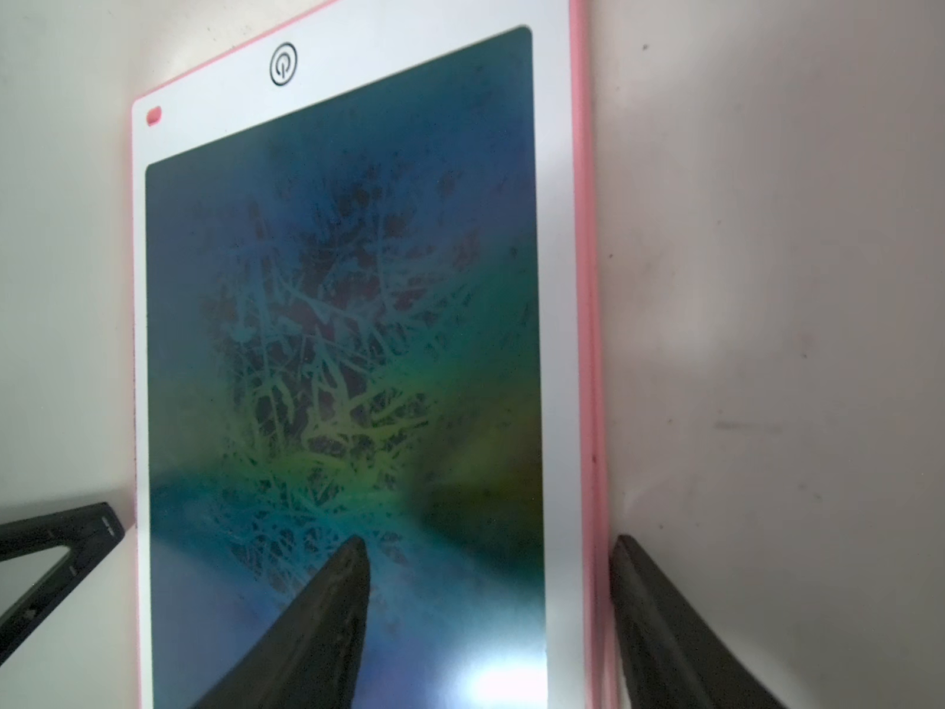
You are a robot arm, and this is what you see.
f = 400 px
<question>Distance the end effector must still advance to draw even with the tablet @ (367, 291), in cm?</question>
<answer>Estimated 4.5 centimeters.</answer>
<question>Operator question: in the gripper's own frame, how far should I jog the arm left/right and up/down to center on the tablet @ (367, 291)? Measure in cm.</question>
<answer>Move 3.6 centimeters to the left and 5.0 centimeters up.</answer>
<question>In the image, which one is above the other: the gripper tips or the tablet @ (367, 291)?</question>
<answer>In the image, the tablet @ (367, 291) is above the gripper tips.</answer>
